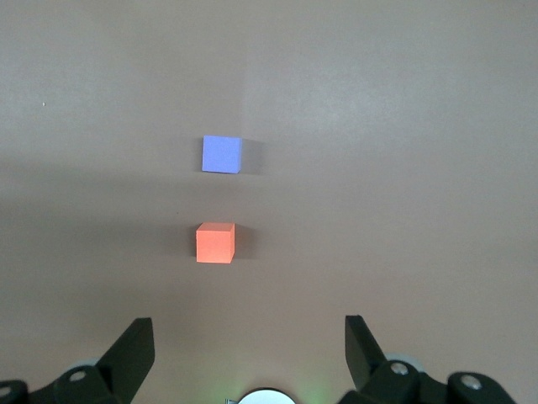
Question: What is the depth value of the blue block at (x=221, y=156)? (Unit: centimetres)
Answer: 55.3

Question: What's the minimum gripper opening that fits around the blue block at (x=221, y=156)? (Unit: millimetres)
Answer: 65

